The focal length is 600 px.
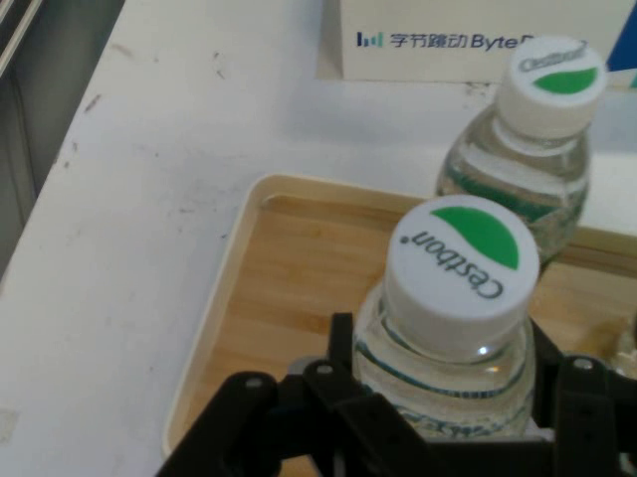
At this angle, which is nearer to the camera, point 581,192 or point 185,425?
point 581,192

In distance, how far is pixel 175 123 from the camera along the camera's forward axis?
441 mm

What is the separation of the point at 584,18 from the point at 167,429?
347 mm

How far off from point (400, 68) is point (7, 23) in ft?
1.211

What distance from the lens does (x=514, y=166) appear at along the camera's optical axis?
8.58 inches

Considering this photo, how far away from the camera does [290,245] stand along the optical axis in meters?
0.384

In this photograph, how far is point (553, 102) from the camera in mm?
192

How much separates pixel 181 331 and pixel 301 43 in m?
0.243

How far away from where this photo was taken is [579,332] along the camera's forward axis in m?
0.345

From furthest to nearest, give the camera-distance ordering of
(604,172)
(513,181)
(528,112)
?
1. (604,172)
2. (513,181)
3. (528,112)

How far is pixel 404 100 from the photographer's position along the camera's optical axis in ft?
1.432

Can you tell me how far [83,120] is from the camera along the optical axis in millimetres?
448

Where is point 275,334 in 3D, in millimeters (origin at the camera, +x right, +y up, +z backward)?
(-26, -57, -358)

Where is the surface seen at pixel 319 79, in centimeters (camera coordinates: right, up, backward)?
(0.1, 11.9, -45.0)

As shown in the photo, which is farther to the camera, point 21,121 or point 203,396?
point 21,121

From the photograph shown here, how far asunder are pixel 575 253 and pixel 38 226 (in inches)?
13.64

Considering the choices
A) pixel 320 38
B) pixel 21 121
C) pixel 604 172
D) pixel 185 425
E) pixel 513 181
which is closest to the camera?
pixel 513 181

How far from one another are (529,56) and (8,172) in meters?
0.674

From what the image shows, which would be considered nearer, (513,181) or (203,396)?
(513,181)

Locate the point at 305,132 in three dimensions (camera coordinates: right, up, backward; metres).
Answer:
(-0.010, 0.076, -0.429)

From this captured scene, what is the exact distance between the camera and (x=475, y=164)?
22.9cm

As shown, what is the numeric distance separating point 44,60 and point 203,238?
500 millimetres

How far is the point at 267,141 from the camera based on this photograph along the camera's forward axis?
0.428 meters
